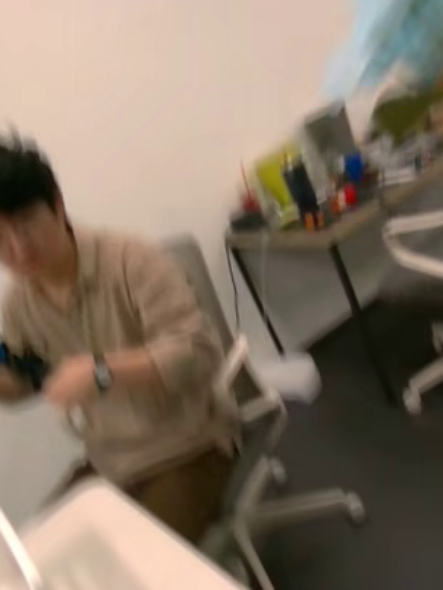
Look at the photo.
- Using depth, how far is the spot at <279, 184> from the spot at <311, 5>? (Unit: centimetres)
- 73 cm.
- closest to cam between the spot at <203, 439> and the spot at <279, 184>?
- The spot at <203, 439>.
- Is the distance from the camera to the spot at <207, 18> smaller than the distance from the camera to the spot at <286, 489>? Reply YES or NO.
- NO.
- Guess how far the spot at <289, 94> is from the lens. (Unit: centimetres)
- 240 cm.
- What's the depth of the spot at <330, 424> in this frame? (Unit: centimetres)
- 217 cm.
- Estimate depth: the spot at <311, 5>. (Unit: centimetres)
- 240 cm.
